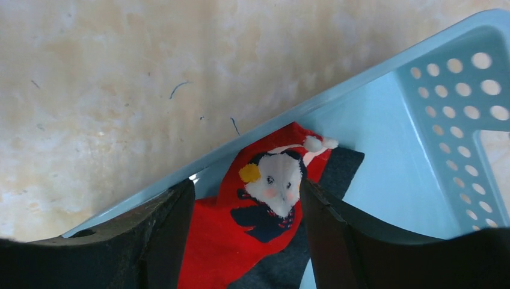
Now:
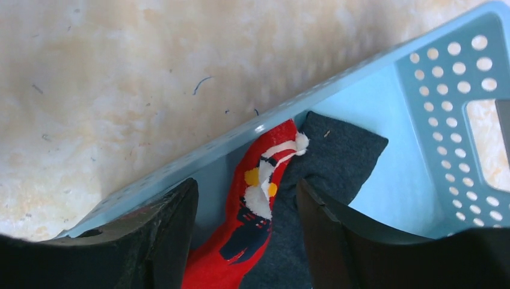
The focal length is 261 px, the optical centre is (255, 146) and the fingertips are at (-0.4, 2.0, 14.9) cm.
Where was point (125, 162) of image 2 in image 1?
[104, 156]
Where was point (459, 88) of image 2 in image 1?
[466, 113]
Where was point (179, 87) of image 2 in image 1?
[156, 90]
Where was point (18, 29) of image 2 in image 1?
[22, 31]
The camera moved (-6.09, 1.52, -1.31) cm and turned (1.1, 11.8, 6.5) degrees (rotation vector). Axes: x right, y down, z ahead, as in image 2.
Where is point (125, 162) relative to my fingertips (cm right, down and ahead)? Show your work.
In image 1: (104, 156)
Lens distortion: small
Without the rotation = (104, 156) rotated by (-1.1, -11.8, -6.5) degrees = (24, 186)
Disparity in x = 24 − 125 = -101 px
Pixels from centre = 24 − 255 = -231 px
Depth = (focal length × move right − pixels from centre × move ahead) ÷ disparity = (261 × (-6.09) − (-231) × (-1.31)) ÷ (-101) = (-1589.49 − 302.61) ÷ (-101) = -1892.1 ÷ (-101) = 18.7 cm
Right of the camera = (x − centre x) × depth ÷ focal length = (125 − 255) × 18.7 ÷ 261 = -9.3 cm
Down from the camera = (y − centre y) × depth ÷ focal length = (162 − 146) × 18.7 ÷ 261 = 1.1 cm
From the fingertips = (right, down, depth) − fingertips = (-9.3, 1.1, 18.7) − (-0.4, 2.0, 14.9) = (-8.9, -0.9, 3.8) cm
Between the fingers? no
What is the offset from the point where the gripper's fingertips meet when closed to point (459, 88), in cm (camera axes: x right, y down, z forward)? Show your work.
In image 1: (466, 113)
Lens distortion: small
Without the rotation = (466, 113) rotated by (-1.1, -11.8, -6.5) degrees = (385, 104)
Disparity in x = 385 − 459 = -74 px
Pixels from centre = 385 − 255 = 130 px
Depth = (focal length × move right − pixels from centre × move ahead) ÷ disparity = (261 × (-6.09) − 130 × (-1.31)) ÷ (-74) = (-1589.49 − (-170.3)) ÷ (-74) = -1419.19 ÷ (-74) = 19.2 cm
Right of the camera ≈ 15.3 cm
Down from the camera ≈ -4.3 cm
From the fingertips = (right, down, depth) − fingertips = (15.3, -4.3, 19.2) − (-0.4, 2.0, 14.9) = (15.7, -6.3, 4.3) cm
Between the fingers? no
